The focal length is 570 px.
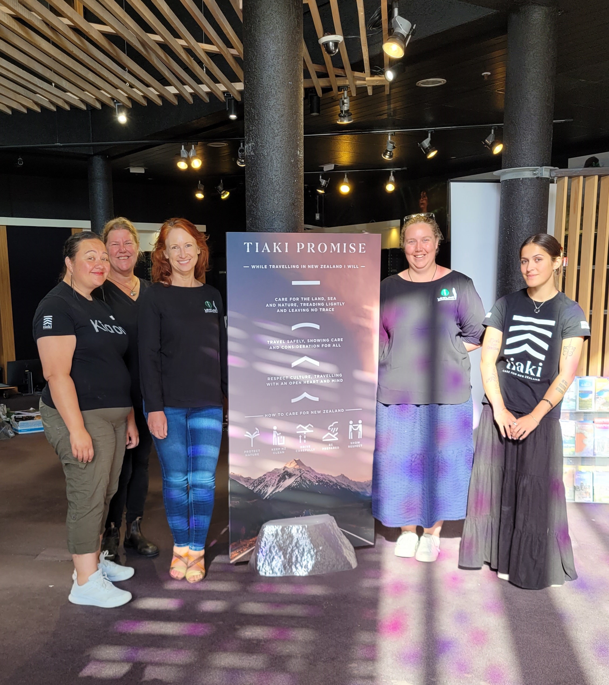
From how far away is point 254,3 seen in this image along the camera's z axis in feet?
8.42

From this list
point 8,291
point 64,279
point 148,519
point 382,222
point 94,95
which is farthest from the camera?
point 382,222

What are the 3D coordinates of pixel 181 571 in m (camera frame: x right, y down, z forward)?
(-0.59, 1.09, 2.71)

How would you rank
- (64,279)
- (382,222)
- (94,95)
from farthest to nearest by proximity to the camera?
(382,222), (94,95), (64,279)

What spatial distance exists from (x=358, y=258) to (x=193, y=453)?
1.20 meters

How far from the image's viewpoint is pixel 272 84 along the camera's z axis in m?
2.59

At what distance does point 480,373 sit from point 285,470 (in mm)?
1286

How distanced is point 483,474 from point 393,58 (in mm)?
3029

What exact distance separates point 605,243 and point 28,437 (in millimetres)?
5174

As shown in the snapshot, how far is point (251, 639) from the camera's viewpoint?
2232 mm

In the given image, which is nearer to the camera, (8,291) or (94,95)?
(94,95)

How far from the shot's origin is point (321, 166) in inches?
340

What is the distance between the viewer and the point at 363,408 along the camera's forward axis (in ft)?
9.20

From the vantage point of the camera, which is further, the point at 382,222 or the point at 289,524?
the point at 382,222

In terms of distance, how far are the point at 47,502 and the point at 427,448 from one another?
2.55 m

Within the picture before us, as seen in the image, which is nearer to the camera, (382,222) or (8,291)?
(8,291)

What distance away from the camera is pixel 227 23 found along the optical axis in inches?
139

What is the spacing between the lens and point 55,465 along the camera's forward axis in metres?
4.55

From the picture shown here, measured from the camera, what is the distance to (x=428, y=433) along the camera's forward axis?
282 cm

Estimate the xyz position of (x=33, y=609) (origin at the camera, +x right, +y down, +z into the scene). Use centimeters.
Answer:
(-119, 117, 248)

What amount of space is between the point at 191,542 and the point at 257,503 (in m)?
0.39

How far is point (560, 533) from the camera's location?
8.46ft

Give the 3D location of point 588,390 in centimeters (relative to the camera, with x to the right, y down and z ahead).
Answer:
(183, 31, 365)
